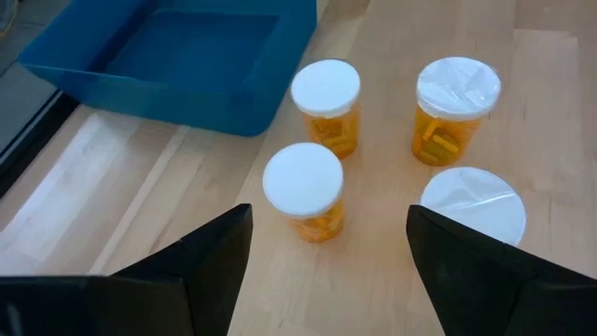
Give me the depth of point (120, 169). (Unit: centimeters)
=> 28.5 cm
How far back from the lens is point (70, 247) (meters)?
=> 0.252 m
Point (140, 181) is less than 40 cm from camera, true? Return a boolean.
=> True
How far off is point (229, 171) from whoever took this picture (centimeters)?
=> 26.2 cm
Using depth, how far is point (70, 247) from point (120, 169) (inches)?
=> 3.1 in
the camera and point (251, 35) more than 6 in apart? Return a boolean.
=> True
